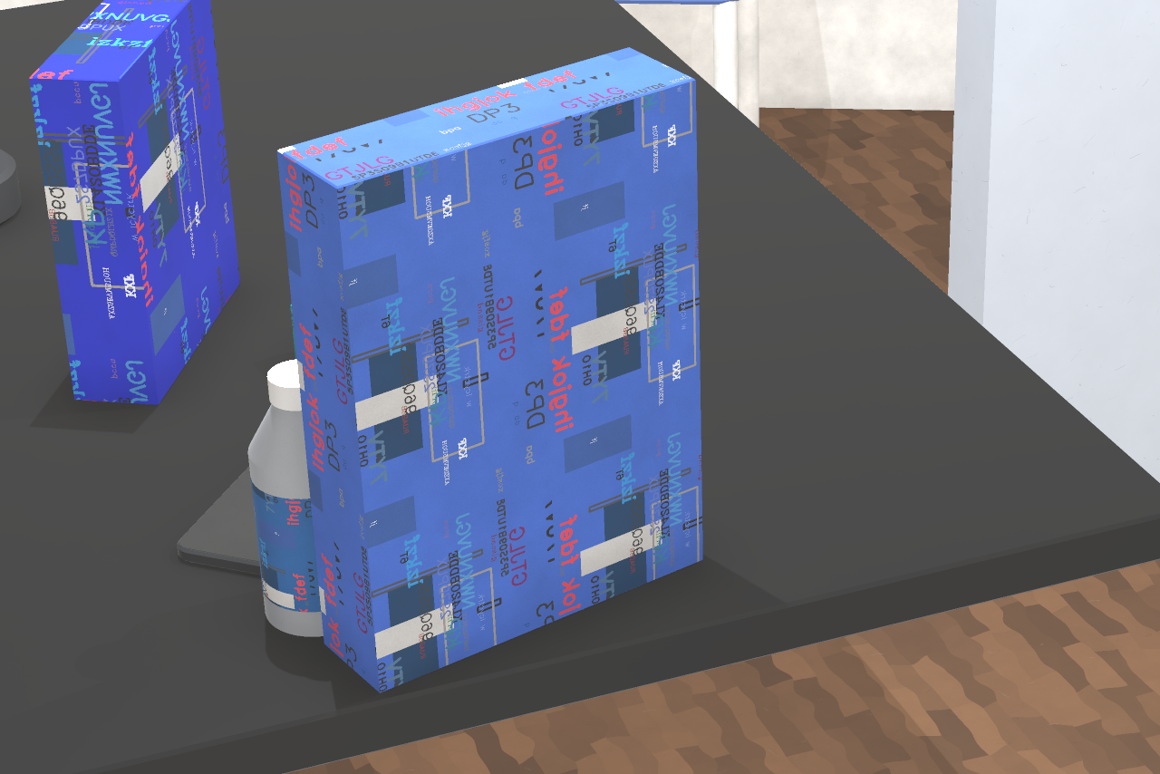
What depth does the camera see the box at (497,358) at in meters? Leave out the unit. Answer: 1.29
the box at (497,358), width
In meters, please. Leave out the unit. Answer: 0.21
